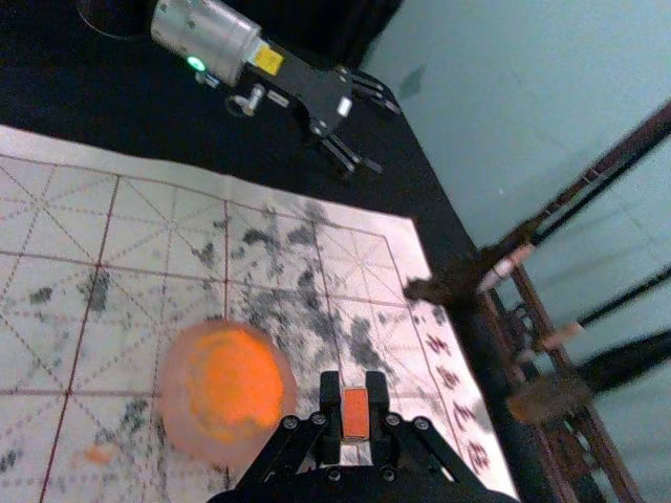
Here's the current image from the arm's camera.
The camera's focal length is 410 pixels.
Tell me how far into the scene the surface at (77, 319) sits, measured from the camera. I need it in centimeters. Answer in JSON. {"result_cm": 28.2}
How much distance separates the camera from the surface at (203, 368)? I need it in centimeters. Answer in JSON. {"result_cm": 29.0}
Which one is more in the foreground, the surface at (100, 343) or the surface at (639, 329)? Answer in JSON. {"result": "surface at (100, 343)"}
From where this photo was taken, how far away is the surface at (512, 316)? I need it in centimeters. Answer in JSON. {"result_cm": 38.3}
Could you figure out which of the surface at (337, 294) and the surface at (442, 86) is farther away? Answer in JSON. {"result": "surface at (442, 86)"}
